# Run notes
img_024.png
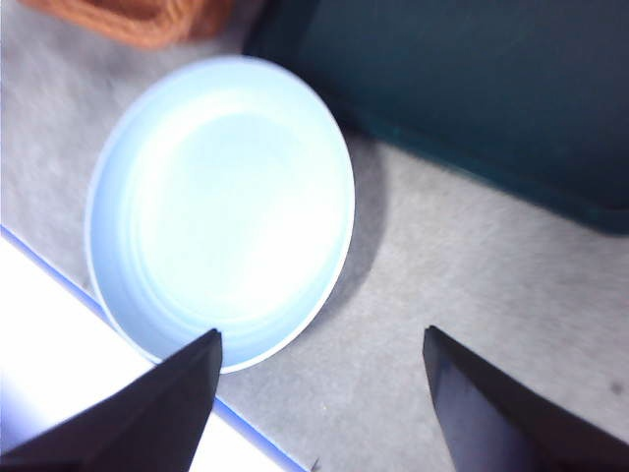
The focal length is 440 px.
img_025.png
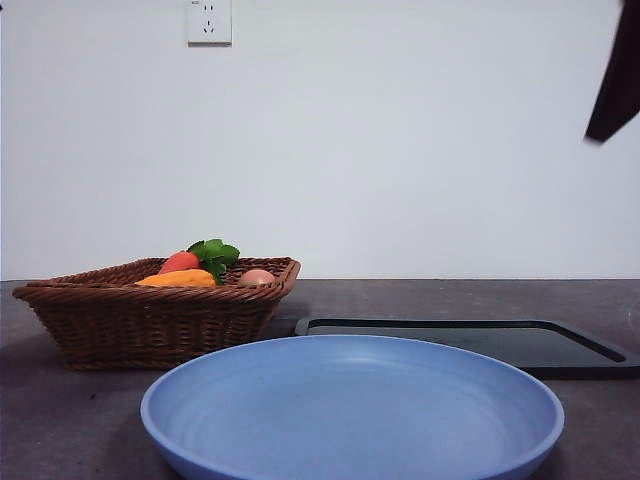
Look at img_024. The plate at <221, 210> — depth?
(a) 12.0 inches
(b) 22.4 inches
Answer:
a
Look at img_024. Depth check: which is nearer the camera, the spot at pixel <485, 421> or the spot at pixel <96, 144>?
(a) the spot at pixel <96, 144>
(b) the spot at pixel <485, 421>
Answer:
b
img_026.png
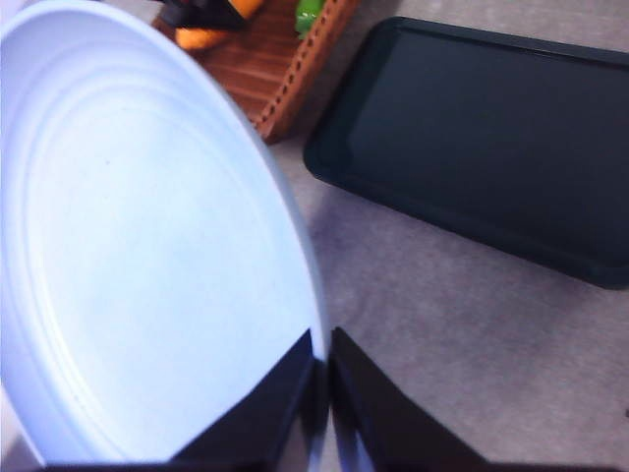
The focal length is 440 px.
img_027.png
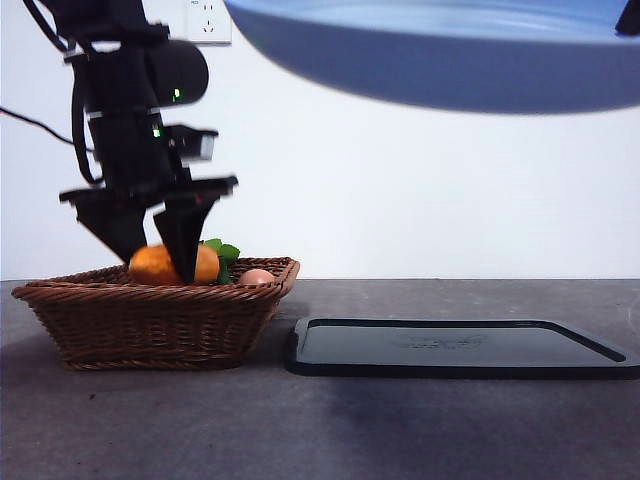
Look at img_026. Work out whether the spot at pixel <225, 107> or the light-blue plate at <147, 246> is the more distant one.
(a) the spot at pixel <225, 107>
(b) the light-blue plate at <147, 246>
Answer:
b
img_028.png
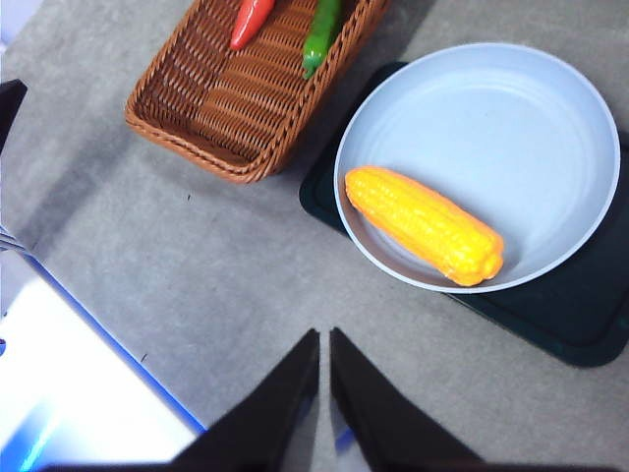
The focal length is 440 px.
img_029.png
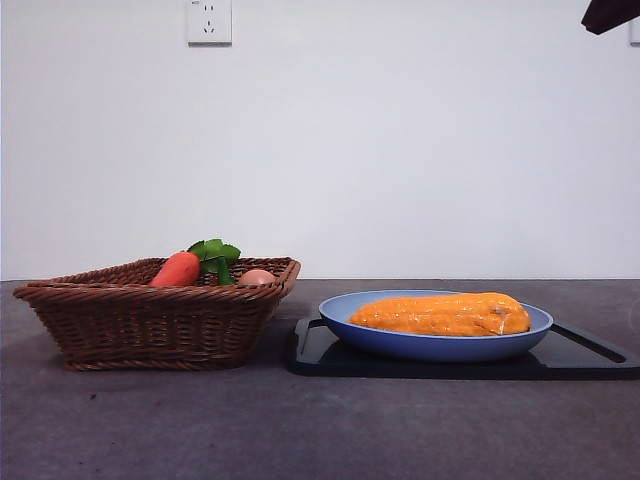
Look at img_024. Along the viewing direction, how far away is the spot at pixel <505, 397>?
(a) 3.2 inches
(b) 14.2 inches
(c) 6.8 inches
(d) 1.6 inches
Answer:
a
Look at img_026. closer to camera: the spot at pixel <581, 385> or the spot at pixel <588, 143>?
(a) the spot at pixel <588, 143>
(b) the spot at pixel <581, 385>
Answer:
b
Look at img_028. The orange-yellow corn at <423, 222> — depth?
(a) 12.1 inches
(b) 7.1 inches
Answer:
a
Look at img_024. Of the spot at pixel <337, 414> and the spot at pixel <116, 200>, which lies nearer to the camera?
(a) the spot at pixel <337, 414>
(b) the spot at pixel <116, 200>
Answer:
a
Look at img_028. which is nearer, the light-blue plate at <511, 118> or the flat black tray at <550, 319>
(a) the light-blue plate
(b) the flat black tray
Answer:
b
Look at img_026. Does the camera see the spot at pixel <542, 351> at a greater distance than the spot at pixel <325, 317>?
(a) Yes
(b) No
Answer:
a
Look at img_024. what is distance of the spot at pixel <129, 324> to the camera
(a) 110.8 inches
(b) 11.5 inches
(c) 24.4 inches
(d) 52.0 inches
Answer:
b
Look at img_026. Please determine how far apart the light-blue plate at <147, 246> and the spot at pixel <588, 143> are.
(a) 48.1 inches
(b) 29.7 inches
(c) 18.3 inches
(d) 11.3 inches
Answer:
d
